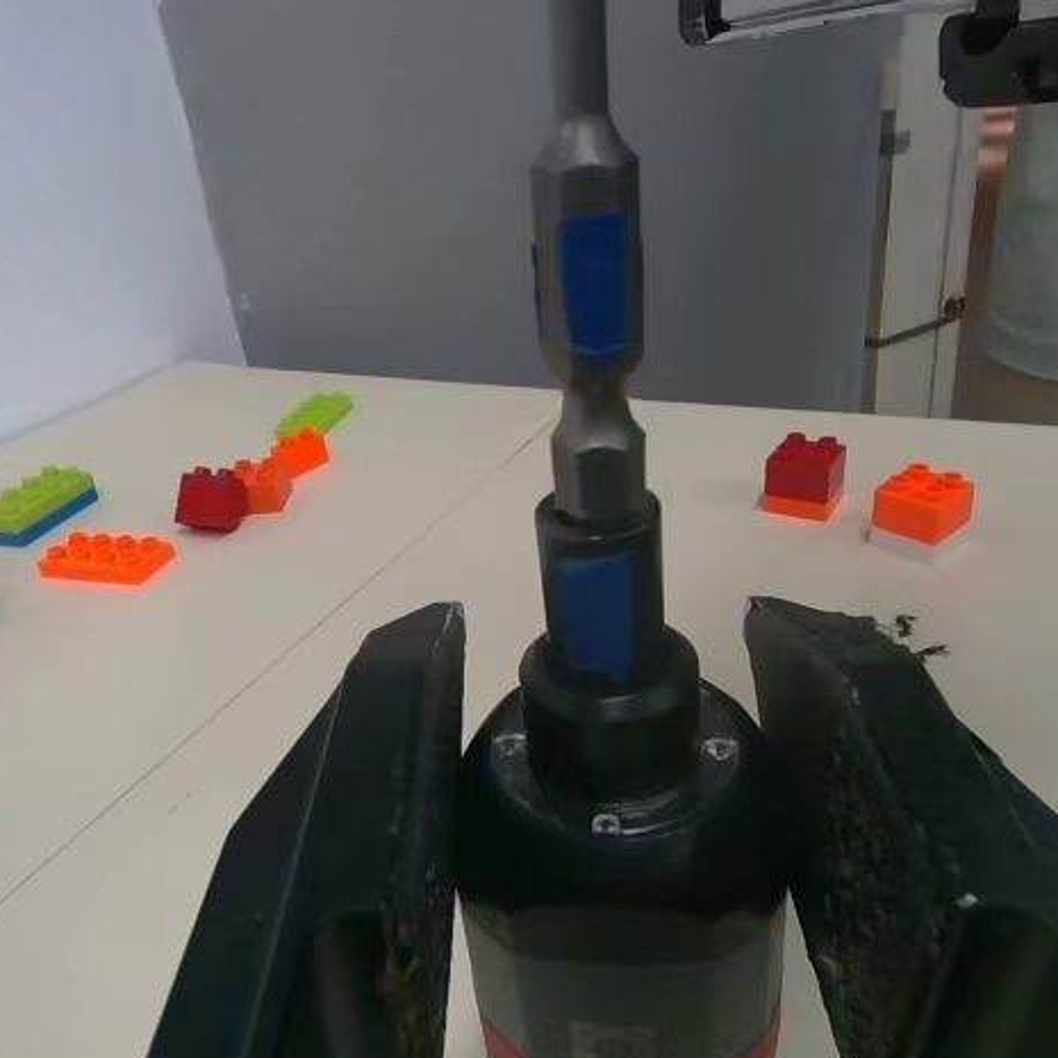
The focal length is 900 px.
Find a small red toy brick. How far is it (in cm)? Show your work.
Location: (210, 494)
Opposite edges: (179, 496), (247, 502)
Span in the image = sqrt((247 - 179)^2 + (502 - 496)^2) = 68 px
Physical span: about 3.4 cm
Depth = focal length * physical span / span in the image = 900 * 3.4 / 68 = 45.0 cm
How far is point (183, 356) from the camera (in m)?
0.760
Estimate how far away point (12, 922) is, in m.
0.248
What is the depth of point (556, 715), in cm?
7.5
